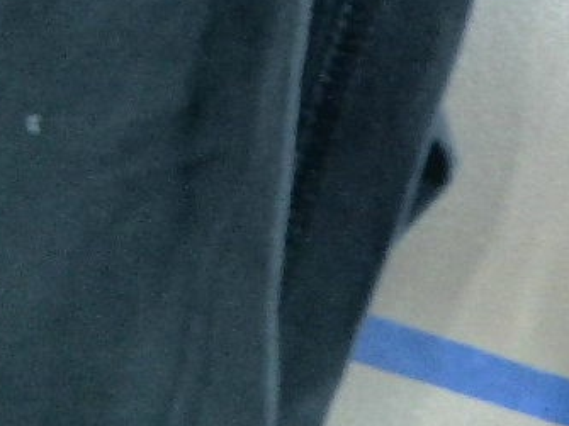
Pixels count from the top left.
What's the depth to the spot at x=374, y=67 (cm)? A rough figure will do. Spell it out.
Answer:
Fourteen centimetres
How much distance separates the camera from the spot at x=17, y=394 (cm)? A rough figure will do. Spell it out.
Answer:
Fourteen centimetres
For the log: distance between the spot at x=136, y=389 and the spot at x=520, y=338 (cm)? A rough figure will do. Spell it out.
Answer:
Seven centimetres
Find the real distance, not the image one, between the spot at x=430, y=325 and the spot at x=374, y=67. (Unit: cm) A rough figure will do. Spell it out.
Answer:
Five centimetres
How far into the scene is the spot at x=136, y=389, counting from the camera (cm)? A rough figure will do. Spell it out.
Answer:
Fourteen centimetres
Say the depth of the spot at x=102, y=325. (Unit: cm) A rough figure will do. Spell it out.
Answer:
Fourteen centimetres
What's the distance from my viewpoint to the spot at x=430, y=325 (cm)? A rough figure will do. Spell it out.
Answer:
Fifteen centimetres
